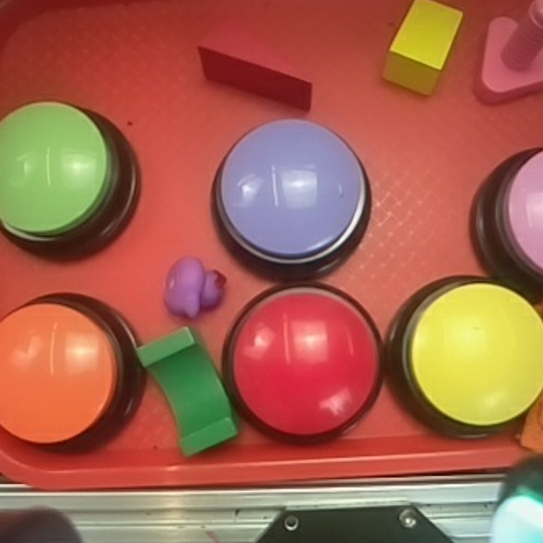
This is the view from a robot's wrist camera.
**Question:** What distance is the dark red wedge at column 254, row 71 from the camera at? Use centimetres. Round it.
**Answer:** Looks like 29 centimetres.

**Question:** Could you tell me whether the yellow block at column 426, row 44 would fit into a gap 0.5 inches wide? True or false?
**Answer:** False

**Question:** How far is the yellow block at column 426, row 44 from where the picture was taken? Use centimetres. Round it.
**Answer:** Depth: 29 centimetres.

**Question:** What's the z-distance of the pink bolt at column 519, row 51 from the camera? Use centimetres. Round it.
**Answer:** The depth is 28 centimetres.

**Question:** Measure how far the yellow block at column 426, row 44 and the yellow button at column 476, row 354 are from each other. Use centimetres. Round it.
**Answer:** About 17 centimetres, straight-line.

